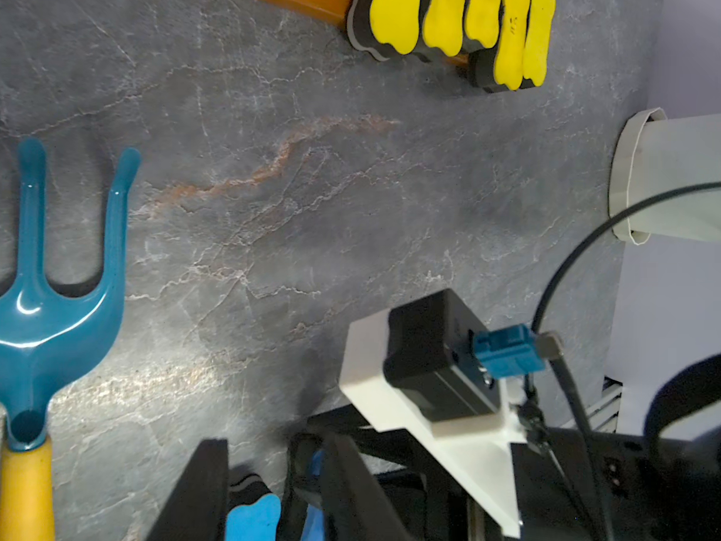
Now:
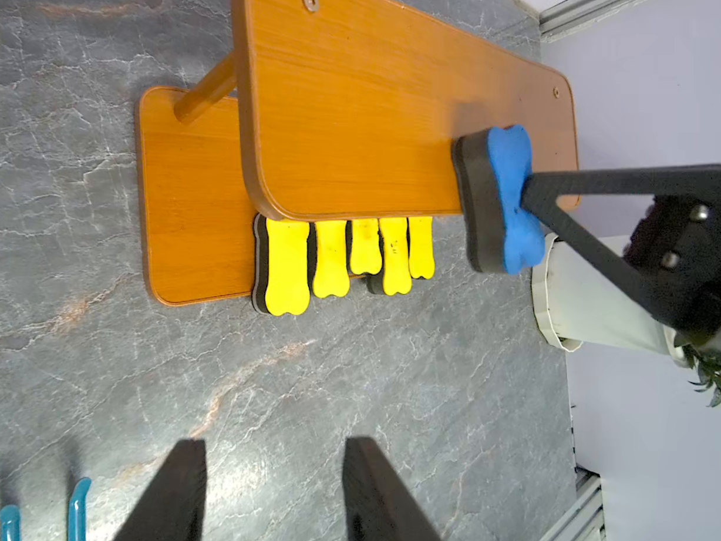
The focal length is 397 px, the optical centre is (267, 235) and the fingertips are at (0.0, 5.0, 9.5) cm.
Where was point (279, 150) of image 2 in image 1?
out of view
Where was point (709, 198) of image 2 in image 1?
out of view
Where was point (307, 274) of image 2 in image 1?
[420, 5]
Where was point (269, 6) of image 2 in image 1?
out of view
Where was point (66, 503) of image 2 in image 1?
[102, 197]
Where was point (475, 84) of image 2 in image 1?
out of view
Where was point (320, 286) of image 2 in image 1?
[431, 29]
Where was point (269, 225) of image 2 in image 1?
out of view
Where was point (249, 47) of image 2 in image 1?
out of view
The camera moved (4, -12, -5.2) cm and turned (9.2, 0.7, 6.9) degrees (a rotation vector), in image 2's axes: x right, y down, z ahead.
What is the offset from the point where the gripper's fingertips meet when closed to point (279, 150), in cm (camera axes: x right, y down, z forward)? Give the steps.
Same point in image 1: out of view, so can't triangulate
Estimated depth ≈ 14.4 cm
Right of the camera ≈ 0.4 cm
Down from the camera ≈ -2.9 cm
Offset = (right, down, depth) - fingertips = (0.4, -2.9, 14.4) - (0.0, 5.0, 9.5) = (0.4, -7.9, 4.9) cm
Would the fingertips close on that exact spot? no
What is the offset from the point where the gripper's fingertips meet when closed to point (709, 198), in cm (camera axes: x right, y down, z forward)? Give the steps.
Same point in image 1: out of view, so can't triangulate
Estimated depth ≈ 15.3 cm
Right of the camera = (x - centre x) × depth / focal length = (709 - 267) × 15.3 / 397 = 17.0 cm
Down from the camera = (y - centre y) × depth / focal length = (198 - 235) × 15.3 / 397 = -1.4 cm
Offset = (right, down, depth) - fingertips = (17.0, -1.4, 15.3) - (0.0, 5.0, 9.5) = (17.0, -6.4, 5.8) cm
Would the fingertips close on that exact spot? no
